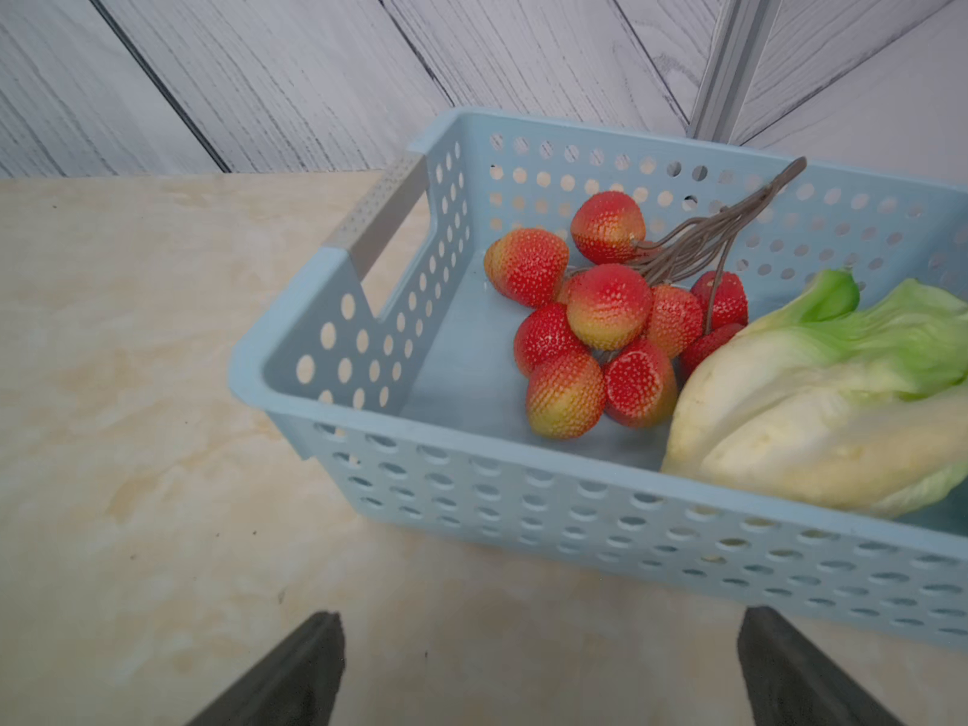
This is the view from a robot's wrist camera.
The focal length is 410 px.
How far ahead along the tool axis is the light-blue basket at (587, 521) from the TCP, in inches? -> 1.1 in
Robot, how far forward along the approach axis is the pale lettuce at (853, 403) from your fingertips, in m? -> 0.058 m
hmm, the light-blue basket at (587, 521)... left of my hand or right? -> Right
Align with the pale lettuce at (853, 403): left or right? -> Right
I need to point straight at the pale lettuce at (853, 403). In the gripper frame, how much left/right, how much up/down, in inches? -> 4.2 in right, 0.9 in up
